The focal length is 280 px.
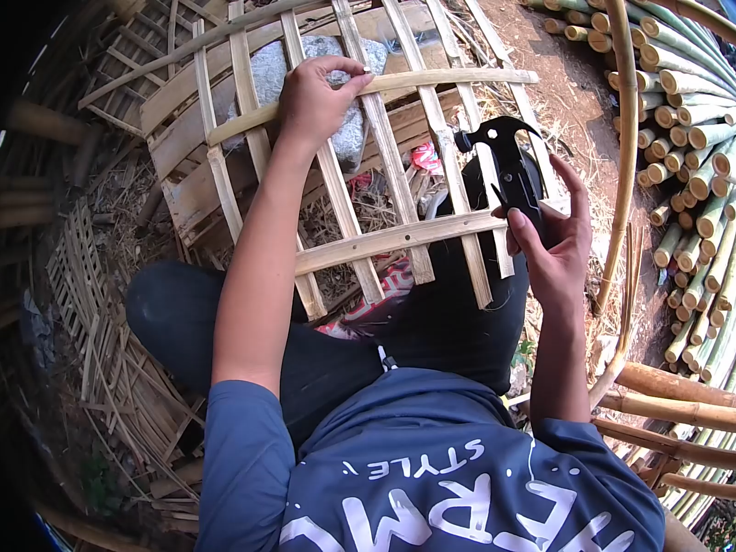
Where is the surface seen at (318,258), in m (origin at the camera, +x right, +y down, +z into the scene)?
(-0.057, -0.020, 0.322)

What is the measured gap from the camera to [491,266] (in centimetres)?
32.7

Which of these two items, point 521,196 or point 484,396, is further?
point 484,396

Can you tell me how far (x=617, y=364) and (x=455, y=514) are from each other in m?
0.654

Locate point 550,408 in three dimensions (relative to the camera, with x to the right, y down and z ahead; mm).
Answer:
(229, 171, 276)

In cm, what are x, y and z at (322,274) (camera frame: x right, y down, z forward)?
(-12.4, -0.3, 77.3)

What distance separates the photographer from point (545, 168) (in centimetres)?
76.5

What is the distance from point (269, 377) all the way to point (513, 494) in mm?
261

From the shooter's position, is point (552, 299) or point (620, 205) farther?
point (620, 205)

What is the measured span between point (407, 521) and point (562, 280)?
0.832 ft

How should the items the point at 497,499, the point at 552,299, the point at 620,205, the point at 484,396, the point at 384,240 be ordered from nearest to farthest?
the point at 497,499
the point at 552,299
the point at 384,240
the point at 484,396
the point at 620,205

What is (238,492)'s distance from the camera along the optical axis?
0.531ft

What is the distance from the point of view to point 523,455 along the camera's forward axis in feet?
0.690

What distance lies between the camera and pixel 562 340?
0.782ft

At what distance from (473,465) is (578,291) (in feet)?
0.667

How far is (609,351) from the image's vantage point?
2.503 feet

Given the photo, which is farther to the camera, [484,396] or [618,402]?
[618,402]

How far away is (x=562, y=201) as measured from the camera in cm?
78.0

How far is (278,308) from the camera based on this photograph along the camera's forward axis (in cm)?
27.8

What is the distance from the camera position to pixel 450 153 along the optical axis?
0.305 metres

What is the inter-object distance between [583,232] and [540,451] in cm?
23.1

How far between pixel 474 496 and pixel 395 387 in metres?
0.184

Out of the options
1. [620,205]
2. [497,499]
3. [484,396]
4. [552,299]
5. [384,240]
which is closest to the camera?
[497,499]
